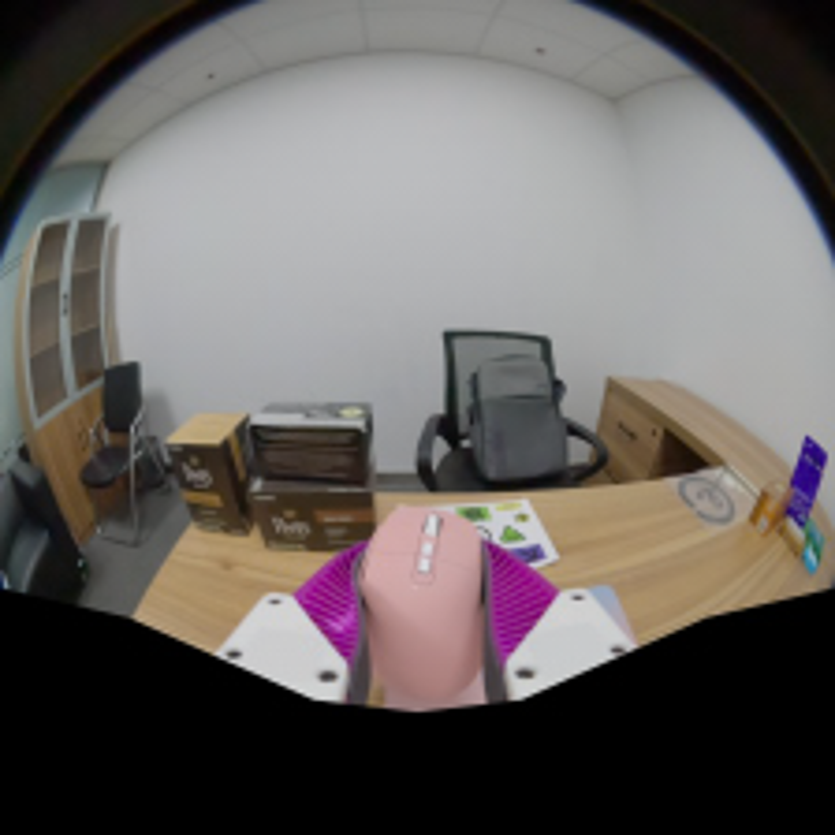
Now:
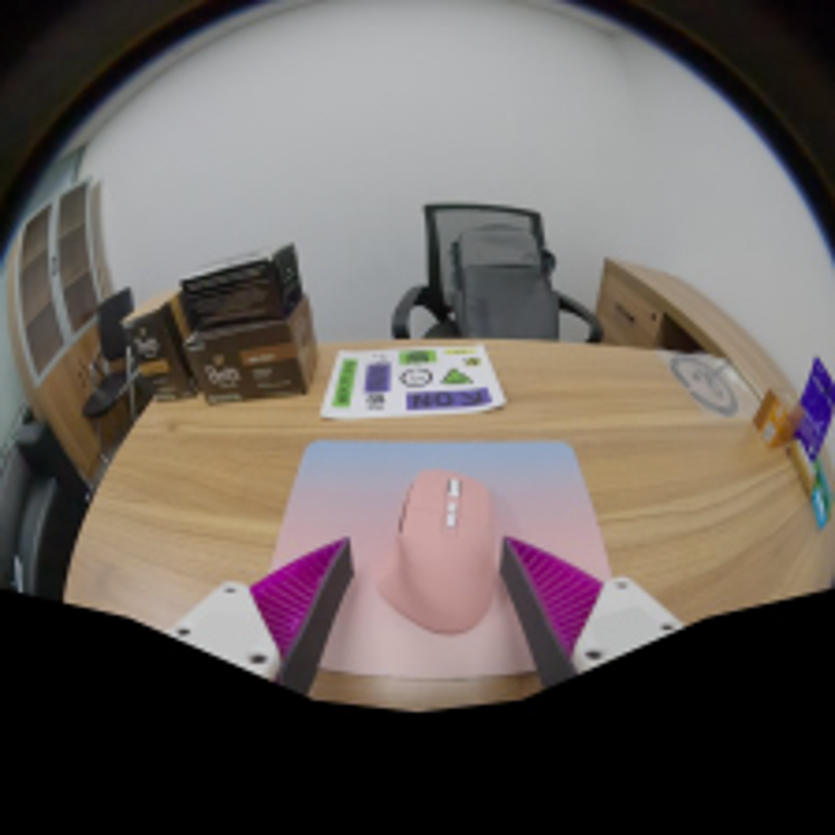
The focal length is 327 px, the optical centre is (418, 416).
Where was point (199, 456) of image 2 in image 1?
hidden
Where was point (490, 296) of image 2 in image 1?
[506, 428]
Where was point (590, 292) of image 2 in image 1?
[592, 412]
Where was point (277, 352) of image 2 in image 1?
[356, 515]
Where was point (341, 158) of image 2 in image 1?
[360, 270]
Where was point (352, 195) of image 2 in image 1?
[369, 311]
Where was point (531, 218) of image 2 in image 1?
[542, 344]
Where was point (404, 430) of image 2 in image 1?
hidden
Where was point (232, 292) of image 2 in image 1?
[313, 452]
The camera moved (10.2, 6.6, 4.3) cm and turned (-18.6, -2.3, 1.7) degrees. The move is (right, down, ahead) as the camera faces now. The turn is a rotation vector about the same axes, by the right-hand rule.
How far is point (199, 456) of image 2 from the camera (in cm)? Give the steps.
In image 1: hidden, so can't triangulate
Depth ≈ 30.4 cm
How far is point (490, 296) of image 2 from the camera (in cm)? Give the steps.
In image 1: (506, 428)
Lens distortion: too large to triangulate
Depth ≈ 93.1 cm
